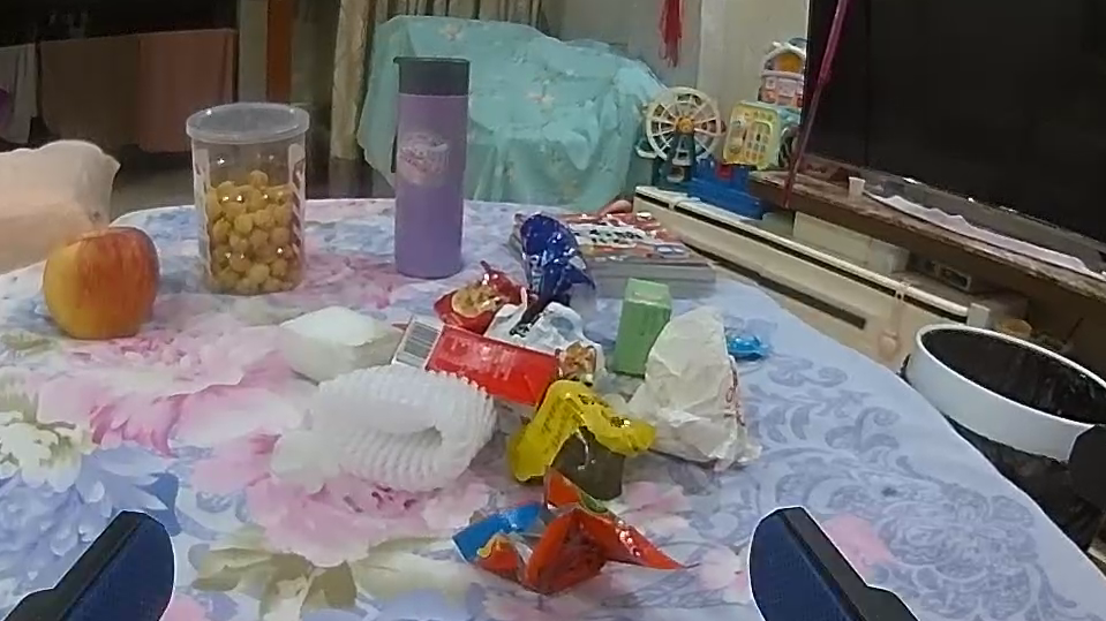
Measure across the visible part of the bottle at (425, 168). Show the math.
Physical size ≈ 6.2 cm
Opposite edges: (393, 167), (465, 170)
Apparent size = √((465 - 393)² + (170 - 167)²) = 72 px
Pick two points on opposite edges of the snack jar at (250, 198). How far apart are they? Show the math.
Physical size ≈ 9.0 cm
Opposite edges: (195, 198), (305, 198)
Apparent size = 305 - 195 = 110 px
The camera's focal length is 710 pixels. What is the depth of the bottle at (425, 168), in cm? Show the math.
Depth = focal length · physical size / apparent size = 710 · 6.2 / 72 = 61.1 cm
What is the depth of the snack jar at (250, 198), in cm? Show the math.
Depth = focal length · physical size / apparent size = 710 · 9.0 / 110 = 58.1 cm
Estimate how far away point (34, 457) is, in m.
0.321
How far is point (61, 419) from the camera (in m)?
0.355
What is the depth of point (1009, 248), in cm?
114.2
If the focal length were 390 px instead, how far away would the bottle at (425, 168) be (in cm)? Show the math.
Depth = focal length · physical size / apparent size = 390 · 6.2 / 72 = 33.6 cm
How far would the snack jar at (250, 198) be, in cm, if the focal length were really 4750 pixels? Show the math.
Depth = focal length · physical size / apparent size = 4750 · 9.0 / 110 = 388.6 cm
